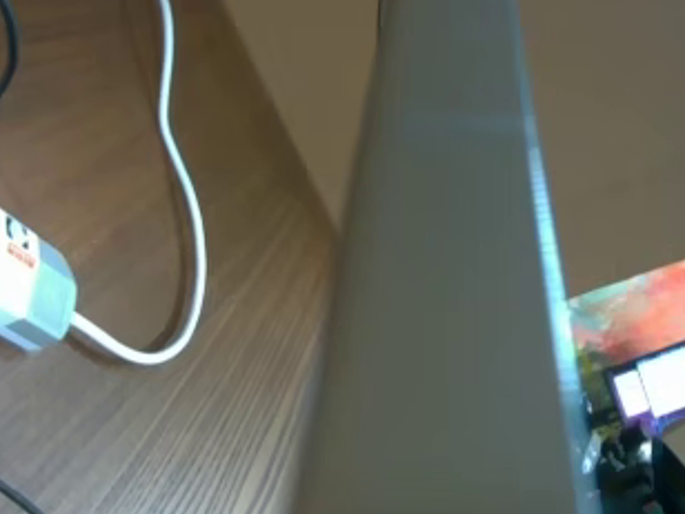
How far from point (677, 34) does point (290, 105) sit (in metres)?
0.47

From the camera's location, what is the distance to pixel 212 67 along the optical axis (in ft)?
2.65

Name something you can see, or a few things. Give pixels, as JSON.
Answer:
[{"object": "thick white cord", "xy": [172, 150]}, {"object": "phone", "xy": [454, 308]}]

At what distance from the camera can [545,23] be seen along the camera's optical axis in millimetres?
803

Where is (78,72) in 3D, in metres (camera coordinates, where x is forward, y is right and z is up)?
(0.597, -0.199, 0.142)

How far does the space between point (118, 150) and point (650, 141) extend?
1.961 feet

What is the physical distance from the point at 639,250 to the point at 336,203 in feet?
1.32

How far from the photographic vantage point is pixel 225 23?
87.6cm

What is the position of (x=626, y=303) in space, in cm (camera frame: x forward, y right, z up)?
(245.2, 101.0, -16.5)

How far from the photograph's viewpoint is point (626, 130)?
83.9cm

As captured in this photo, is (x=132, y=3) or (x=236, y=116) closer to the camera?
(x=132, y=3)

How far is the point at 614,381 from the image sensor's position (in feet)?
7.96

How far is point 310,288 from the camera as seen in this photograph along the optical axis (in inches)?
33.44

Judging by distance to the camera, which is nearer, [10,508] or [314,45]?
[10,508]

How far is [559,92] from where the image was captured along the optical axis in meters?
0.83

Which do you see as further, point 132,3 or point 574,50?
point 574,50

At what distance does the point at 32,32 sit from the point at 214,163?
0.22 meters

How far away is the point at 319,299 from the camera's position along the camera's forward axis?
85.9 centimetres
